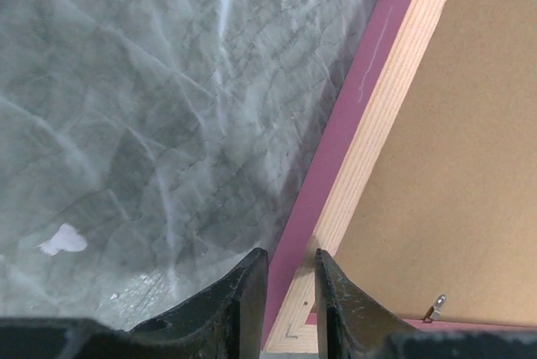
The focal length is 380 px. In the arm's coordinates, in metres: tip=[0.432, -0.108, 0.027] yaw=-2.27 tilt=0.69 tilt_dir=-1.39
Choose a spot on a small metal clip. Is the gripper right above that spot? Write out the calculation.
Small metal clip: at (432, 315)
Going straight down, the gripper lands at: (285, 250)
Gap right in the image ≈ 0.100 m
Gap up in the image ≈ -0.070 m
Image right, in the arm's axes = (cos(yaw), sin(yaw)) = (cos(-2.27), sin(-2.27)) = (-0.644, -0.765)
Image up, in the arm's axes = (-sin(yaw), cos(yaw)) = (0.765, -0.644)
Move = gap right · image right + gap up · image up = 0.100 · (-0.644, -0.765) + (-0.070) · (0.765, -0.644) = (-0.118, -0.031) m
New position = tip + move = (0.432, -0.108) + (-0.118, -0.031) = (0.314, -0.139) m
Length of the move = √((-0.118)² + (-0.031)²) = 0.122 m
Lined up (within 0.02 m)? 0.122 ≥ 0.02, so no
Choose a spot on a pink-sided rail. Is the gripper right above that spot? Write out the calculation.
Pink-sided rail: at (335, 142)
Going straight down, the gripper lands at: (285, 250)
Gap right in the image ≈ 0.021 m
Gap up in the image ≈ 0.041 m
Image right, in the arm's axes = (cos(yaw), sin(yaw)) = (cos(-2.27), sin(-2.27)) = (-0.644, -0.765)
Image up, in the arm's axes = (-sin(yaw), cos(yaw)) = (0.765, -0.644)
Move = gap right · image right + gap up · image up = 0.021 · (-0.644, -0.765) + 0.041 · (0.765, -0.644) = (0.018, -0.042) m
New position = tip + move = (0.432, -0.108) + (0.018, -0.042) = (0.450, -0.150) m
Length of the move = √(0.018² + (-0.042)²) = 0.046 m
Lined up (within 0.02 m)? 0.046 ≥ 0.02, so no
